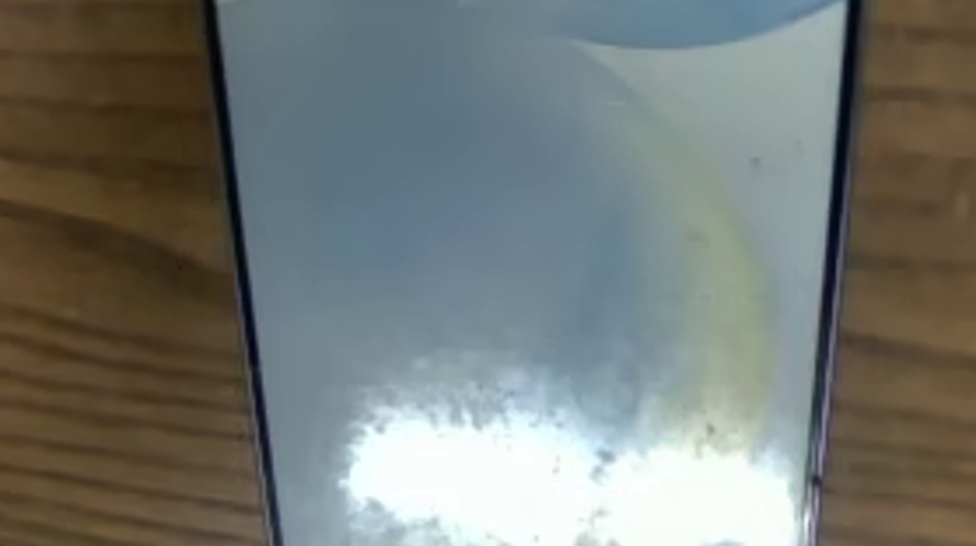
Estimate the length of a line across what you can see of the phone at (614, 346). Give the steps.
Actual size ≈ 7.4 cm
Endpoints: (246, 346), (830, 346)
Size in the image = 830 - 246 = 584 px
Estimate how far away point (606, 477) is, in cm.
14.9
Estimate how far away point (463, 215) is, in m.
0.136
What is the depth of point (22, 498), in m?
0.165
